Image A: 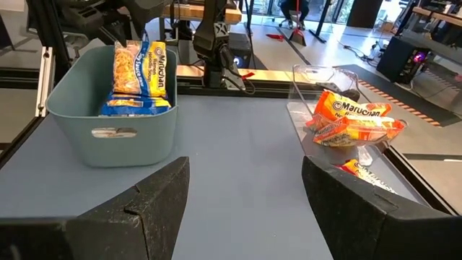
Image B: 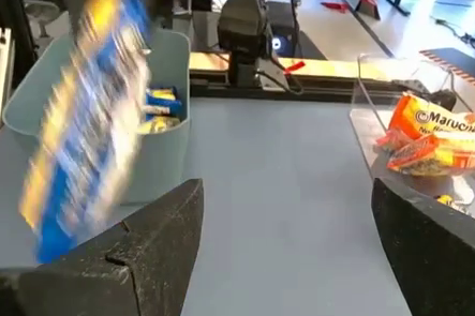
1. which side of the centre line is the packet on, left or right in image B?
right
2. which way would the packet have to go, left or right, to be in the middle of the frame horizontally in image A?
left
